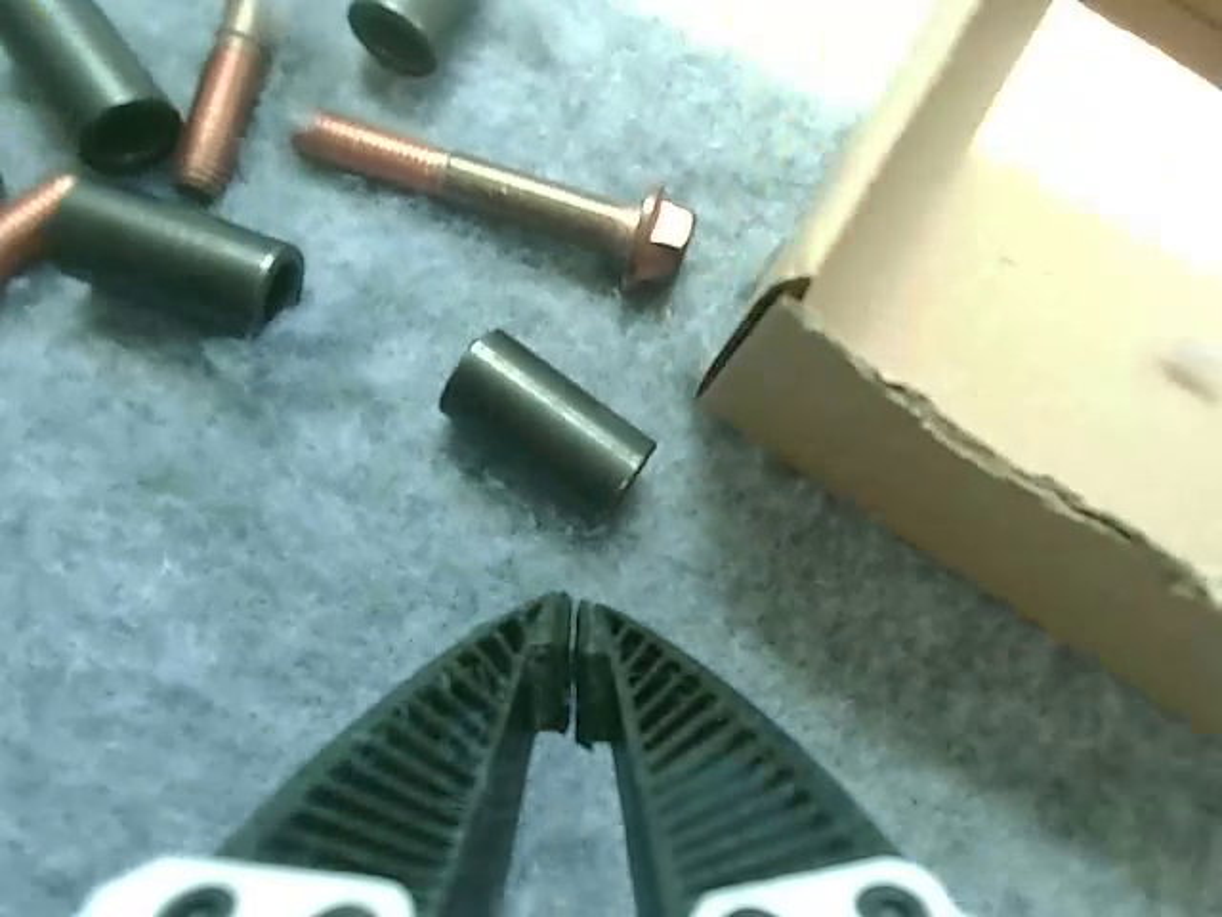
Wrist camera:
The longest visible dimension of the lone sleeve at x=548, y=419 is 3cm.
